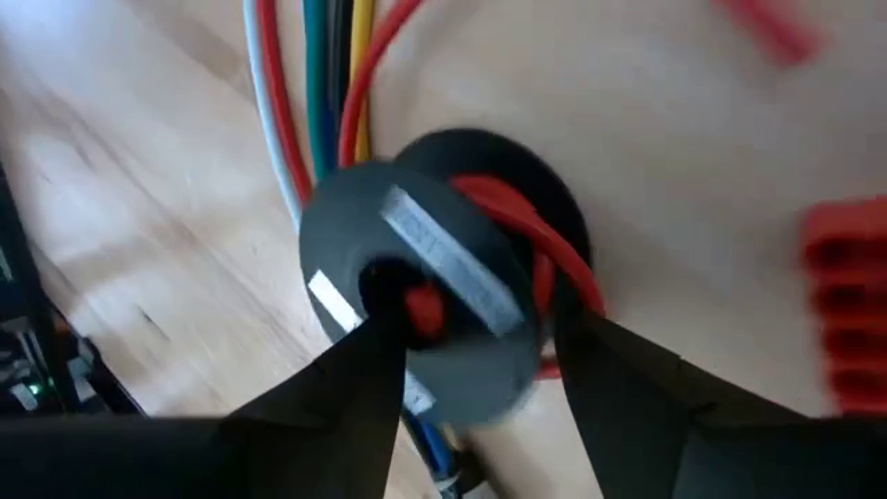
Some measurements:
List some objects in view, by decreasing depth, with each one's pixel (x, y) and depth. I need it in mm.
1. black electronic device: [46, 368]; 550 mm
2. black wire: [412, 427]; 154 mm
3. white wire: [273, 143]; 153 mm
4. red wire: [276, 88]; 144 mm
5. black wire: [338, 63]; 125 mm
6. green wire: [315, 42]; 125 mm
7. yellow wire: [356, 38]; 118 mm
8. red wire: [498, 200]; 98 mm
9. red plastic rack: [844, 244]; 75 mm

